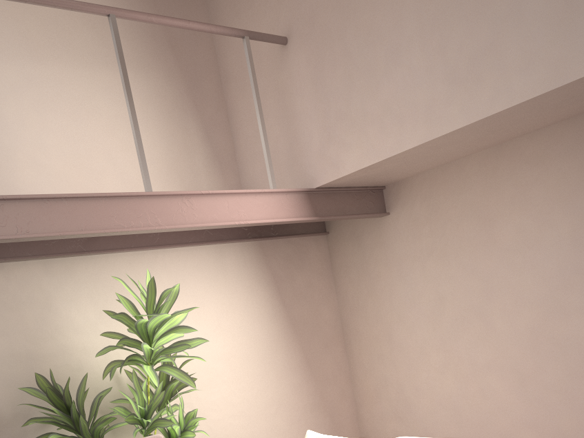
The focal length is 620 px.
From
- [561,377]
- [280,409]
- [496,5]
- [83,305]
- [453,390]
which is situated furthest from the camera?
[280,409]

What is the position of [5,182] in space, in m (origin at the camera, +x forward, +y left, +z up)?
(4.03, 1.70, 0.19)

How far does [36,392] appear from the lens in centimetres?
349

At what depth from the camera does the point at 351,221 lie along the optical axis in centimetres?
513

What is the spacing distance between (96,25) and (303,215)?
1817 millimetres

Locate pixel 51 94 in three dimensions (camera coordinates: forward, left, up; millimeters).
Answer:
(4346, 1491, 729)

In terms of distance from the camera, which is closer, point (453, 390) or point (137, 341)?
point (137, 341)

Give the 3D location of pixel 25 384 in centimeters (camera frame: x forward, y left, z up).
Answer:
(366, 158, -96)

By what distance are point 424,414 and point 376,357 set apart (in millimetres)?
635

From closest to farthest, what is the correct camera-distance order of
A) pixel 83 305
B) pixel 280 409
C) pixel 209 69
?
pixel 83 305
pixel 280 409
pixel 209 69

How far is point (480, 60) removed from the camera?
3.40 meters

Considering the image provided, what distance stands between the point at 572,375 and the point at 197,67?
11.2ft

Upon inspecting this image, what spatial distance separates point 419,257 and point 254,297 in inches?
50.0

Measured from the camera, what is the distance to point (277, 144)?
4703 millimetres

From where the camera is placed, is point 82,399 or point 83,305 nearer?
point 82,399

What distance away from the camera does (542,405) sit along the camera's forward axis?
12.5 ft

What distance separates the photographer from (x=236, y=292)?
471 cm

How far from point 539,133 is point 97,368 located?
3044 millimetres

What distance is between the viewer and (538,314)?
3851 mm

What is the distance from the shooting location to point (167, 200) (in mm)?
3737

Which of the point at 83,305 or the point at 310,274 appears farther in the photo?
the point at 310,274

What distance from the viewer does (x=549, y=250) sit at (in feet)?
12.5

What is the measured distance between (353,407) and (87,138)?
285 centimetres
